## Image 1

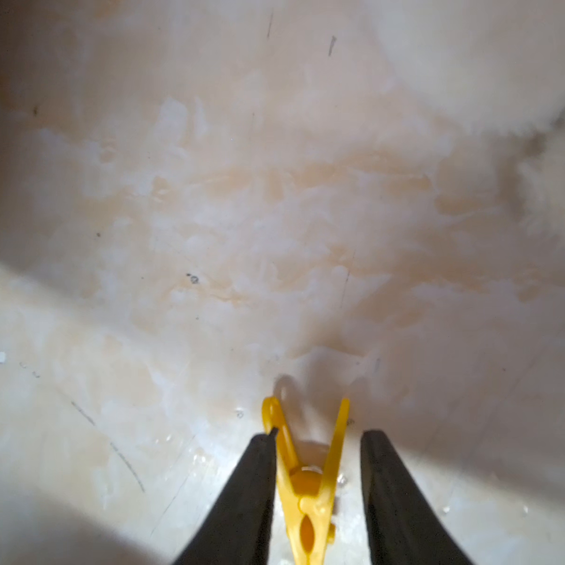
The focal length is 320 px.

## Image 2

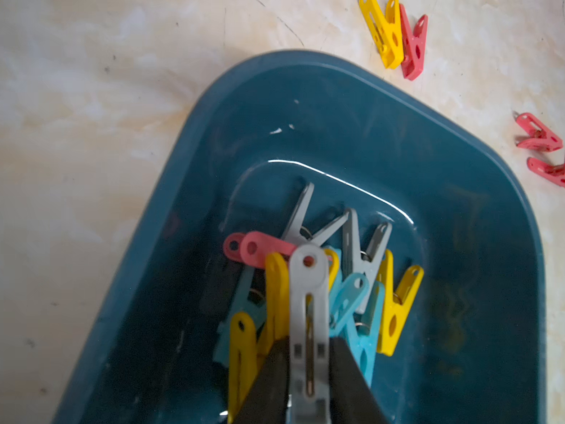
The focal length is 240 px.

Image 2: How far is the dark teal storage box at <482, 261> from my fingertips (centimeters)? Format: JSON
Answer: {"value_cm": 11.0}
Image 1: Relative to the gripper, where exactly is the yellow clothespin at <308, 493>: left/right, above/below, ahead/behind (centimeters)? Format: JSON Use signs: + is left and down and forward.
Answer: {"left_cm": 0.7, "down_cm": 1.5, "forward_cm": 0.1}
